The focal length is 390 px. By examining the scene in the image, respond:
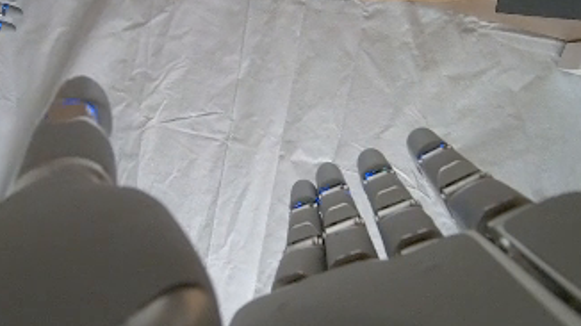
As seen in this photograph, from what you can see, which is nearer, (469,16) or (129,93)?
(469,16)

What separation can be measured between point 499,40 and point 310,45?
0.34 m

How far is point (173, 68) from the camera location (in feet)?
2.73

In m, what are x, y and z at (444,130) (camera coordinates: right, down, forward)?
(0.291, -0.057, 0.796)

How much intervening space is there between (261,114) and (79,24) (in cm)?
46.4

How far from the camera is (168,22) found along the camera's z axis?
0.81 m

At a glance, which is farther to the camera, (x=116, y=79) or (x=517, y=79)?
(x=116, y=79)

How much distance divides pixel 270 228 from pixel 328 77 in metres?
0.33

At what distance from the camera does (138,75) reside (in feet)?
2.77

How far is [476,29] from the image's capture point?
764 millimetres

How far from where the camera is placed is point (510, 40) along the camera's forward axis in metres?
0.77

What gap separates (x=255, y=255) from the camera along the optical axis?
89.4cm

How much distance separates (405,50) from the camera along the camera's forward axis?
779 mm

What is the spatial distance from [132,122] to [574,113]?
881 mm

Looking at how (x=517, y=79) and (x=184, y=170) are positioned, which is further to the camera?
(x=184, y=170)

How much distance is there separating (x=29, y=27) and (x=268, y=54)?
1.946 feet

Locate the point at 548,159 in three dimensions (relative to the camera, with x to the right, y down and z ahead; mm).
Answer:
(476, -6, 793)

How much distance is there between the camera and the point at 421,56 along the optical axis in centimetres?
77.7

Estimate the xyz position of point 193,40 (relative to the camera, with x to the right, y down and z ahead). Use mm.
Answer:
(-211, -240, 821)

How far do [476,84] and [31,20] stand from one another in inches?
38.90

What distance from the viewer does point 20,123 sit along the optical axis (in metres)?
0.95
